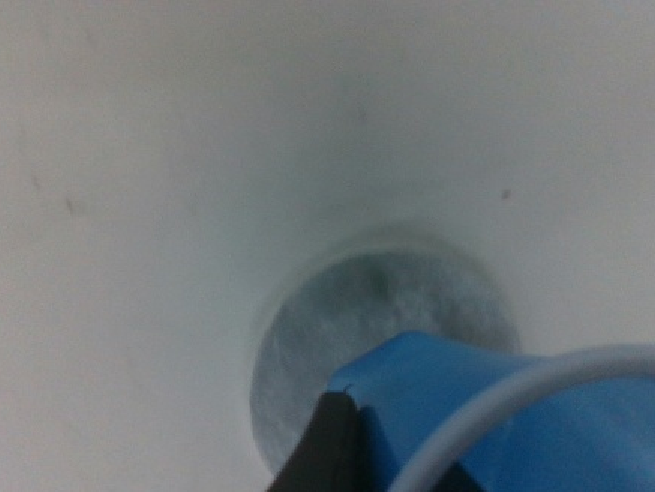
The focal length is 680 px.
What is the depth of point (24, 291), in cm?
18.5
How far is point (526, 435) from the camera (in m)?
0.18
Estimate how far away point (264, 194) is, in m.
0.20
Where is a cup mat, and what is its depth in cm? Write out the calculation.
Location: (358, 324)
Edge pixels: (249, 397), (480, 276)
Apparent span = sqrt((480 - 249)^2 + (397 - 276)^2) = 261 px
Real span: about 7.7 cm
Distance from the camera = focal length * real span / apparent span = 680 * 7.7 / 261 = 20.1 cm
